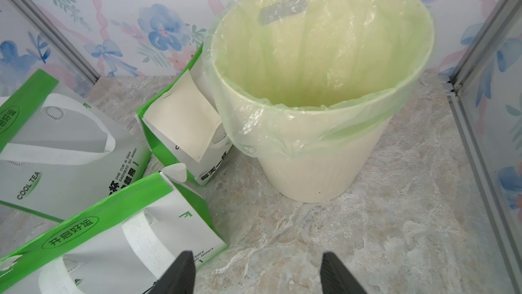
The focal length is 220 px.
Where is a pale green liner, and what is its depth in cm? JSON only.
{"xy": [302, 123], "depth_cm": 19.5}
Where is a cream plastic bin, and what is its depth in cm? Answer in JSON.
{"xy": [319, 171], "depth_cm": 32.2}
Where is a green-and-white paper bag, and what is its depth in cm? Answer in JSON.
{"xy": [207, 169], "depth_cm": 47.1}
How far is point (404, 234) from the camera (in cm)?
40.3
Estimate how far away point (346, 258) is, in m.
0.40
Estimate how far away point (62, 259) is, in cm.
22.1
